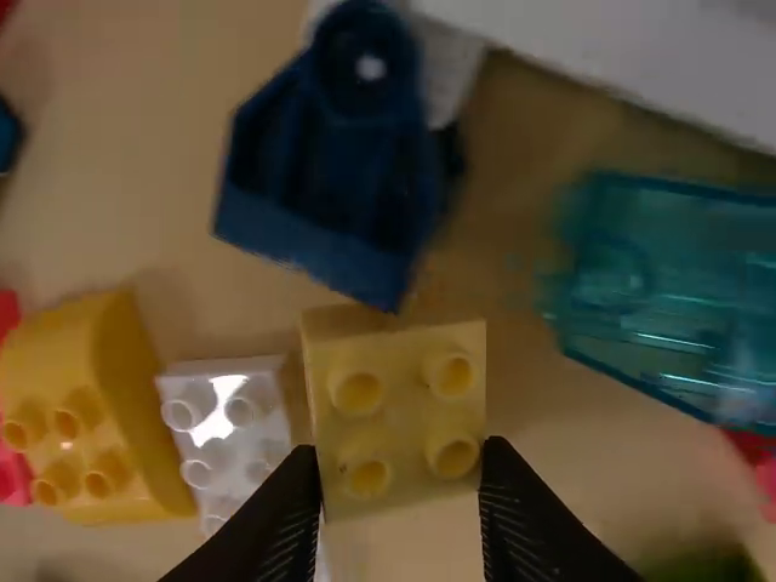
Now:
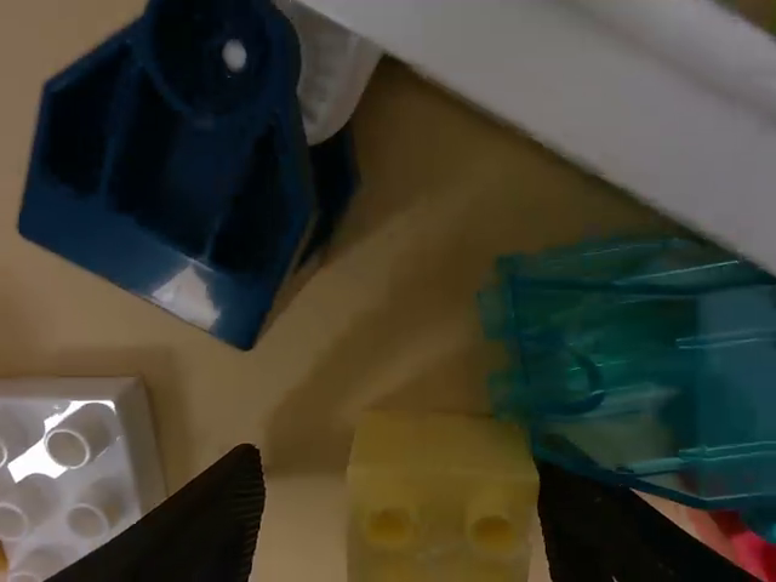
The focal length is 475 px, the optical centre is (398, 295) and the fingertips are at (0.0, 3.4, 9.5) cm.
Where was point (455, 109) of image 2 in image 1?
[550, 84]
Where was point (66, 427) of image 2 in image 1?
[239, 395]
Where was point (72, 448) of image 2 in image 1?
[244, 412]
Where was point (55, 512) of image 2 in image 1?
[232, 465]
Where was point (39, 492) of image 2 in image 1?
[219, 451]
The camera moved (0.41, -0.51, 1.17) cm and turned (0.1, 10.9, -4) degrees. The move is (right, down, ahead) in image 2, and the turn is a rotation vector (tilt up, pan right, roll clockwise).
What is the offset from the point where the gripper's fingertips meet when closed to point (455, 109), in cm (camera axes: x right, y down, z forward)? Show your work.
Same point in image 1: (550, 84)
Lens distortion: small, but the point shifts too little to triangulate reliably
Depth ≈ 8.0 cm
Right of the camera = (x - centre x) × depth / focal length = (455 - 398) × 8.0 / 475 = 1.0 cm
Down from the camera = (y - centre y) × depth / focal length = (109 - 295) × 8.0 / 475 = -3.1 cm
From the fingertips = (right, down, depth) - fingertips = (1.0, -3.1, 8.0) - (0.0, 3.4, 9.5) = (1.0, -6.5, -1.5) cm
Would closing now pinch that exact spot? no
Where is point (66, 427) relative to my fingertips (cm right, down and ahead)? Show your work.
Same point in image 1: (239, 395)
Lens distortion: small
Without the rotation = (239, 395) rotated by (-0.1, -10.9, 4) degrees = (123, 389)
Shift in x = 123 - 66 = 57 px
Pixels from centre = 123 - 398 = -275 px
Depth = (focal length × move right - pixels from centre × move ahead) / shift = (475 × 0.41 - (-275) × 1.17) / 57 = (194.75 - (-321.75)) / 57 = 516.5 / 57 = 9.1 cm
Right of the camera = (x - centre x) × depth / focal length = (66 - 398) × 9.1 / 475 = -6.4 cm
Down from the camera = (y - centre y) × depth / focal length = (427 - 295) × 9.1 / 475 = 2.5 cm
From the fingertips = (right, down, depth) - fingertips = (-6.4, 2.5, 9.1) - (0.0, 3.4, 9.5) = (-6.4, -0.9, -0.4) cm
Would closing now pinch that exact spot? no
